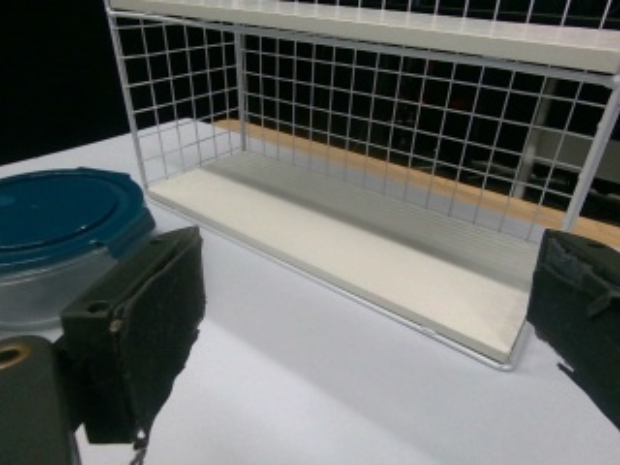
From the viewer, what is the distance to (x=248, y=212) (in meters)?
0.425

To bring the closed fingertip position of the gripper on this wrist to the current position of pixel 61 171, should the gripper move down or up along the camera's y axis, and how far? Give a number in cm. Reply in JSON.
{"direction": "up", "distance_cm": 5.9}

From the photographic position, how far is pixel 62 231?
0.287 m

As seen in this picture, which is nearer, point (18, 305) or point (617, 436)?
point (617, 436)

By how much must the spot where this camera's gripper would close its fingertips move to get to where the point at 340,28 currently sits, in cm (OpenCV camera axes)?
(0.5, -12.4, 12.8)

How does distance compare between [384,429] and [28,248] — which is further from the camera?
[28,248]

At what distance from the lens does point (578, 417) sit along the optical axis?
0.246 metres

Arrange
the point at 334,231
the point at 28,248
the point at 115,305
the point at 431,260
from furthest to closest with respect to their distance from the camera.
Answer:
1. the point at 334,231
2. the point at 431,260
3. the point at 28,248
4. the point at 115,305

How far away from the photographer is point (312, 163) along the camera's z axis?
546 millimetres

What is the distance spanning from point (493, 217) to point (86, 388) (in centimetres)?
43.2

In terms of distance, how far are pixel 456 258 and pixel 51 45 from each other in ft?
2.396

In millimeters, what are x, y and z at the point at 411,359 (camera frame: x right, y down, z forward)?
(69, 86, 283)

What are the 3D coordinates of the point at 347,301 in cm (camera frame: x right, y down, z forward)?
(3.0, 5.4, 33.3)

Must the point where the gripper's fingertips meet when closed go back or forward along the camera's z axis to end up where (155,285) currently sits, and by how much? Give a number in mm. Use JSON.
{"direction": "back", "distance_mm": 37}

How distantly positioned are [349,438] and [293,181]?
0.312 m

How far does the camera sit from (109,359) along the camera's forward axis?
6.5 cm

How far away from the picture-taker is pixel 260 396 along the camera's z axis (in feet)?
0.841

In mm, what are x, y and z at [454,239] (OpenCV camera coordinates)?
(135, 6, 389)

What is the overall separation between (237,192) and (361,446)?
0.988 ft

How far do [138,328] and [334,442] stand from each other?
0.195 metres

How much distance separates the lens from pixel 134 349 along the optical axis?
6.8cm

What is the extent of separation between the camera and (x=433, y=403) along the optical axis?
25.3 cm

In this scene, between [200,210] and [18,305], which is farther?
[200,210]

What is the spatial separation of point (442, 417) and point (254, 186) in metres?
0.312

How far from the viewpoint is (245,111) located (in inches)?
22.03

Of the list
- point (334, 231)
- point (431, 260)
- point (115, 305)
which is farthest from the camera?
point (334, 231)

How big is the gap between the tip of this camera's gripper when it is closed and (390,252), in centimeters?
26.2
